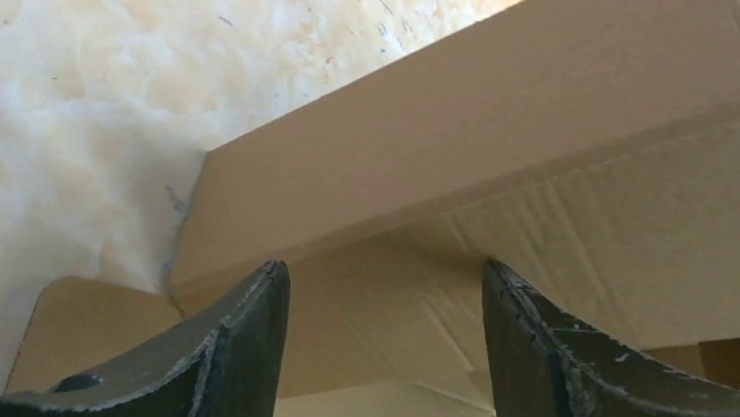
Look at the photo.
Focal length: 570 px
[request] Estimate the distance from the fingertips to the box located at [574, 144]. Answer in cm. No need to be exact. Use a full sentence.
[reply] From the end effector fingertips to the box located at [574, 144] it is 6 cm.
